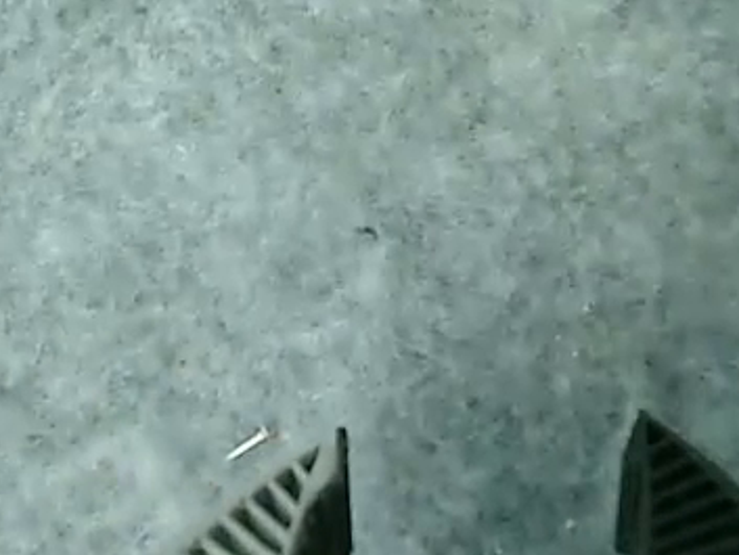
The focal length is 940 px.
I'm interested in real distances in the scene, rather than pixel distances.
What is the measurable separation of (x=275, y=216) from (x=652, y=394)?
0.074 metres

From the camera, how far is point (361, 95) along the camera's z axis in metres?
0.174

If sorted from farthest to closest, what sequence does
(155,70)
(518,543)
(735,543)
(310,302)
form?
(155,70)
(310,302)
(518,543)
(735,543)

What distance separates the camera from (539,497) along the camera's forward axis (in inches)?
5.77

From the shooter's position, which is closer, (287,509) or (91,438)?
(287,509)

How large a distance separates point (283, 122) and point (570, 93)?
53mm

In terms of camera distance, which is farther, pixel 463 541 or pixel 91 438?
pixel 91 438

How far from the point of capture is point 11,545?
0.172 meters

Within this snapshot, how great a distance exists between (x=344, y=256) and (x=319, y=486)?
60 millimetres

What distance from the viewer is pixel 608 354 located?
149 mm

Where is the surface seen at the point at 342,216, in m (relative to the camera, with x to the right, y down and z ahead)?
(-0.005, -0.011, 0.169)

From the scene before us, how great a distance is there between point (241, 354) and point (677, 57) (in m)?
0.091

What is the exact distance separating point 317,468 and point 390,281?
51 millimetres

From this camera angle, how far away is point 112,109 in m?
0.190

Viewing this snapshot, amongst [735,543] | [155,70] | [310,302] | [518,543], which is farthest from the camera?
[155,70]

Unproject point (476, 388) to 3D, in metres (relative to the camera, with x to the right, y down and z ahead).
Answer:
(0.018, 0.018, 0.154)

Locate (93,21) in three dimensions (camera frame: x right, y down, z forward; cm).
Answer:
(-5.5, -5.1, 19.7)

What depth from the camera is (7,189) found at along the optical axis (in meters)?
0.193

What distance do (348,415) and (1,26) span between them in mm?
113

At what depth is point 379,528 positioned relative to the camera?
0.153 metres

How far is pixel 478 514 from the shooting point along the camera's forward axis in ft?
0.488

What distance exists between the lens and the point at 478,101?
16.7 centimetres

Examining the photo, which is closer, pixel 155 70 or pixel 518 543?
pixel 518 543
